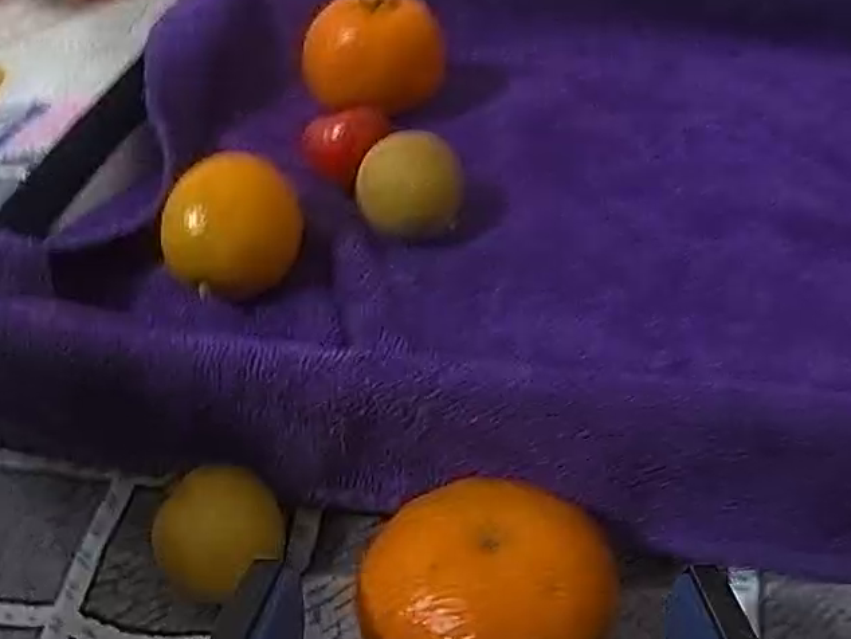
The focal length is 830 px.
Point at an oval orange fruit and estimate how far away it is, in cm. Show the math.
Location: (486, 585)
Edge pixels: (357, 576), (609, 636)
Apparent size = sqrt((609 - 357)^2 + (636 - 576)^2) = 259 px
True size ≈ 3.8 cm
Depth = focal length * true size / apparent size = 830 * 3.8 / 259 = 12.2 cm
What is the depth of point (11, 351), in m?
0.15
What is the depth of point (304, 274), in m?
0.19
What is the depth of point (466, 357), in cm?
17.5
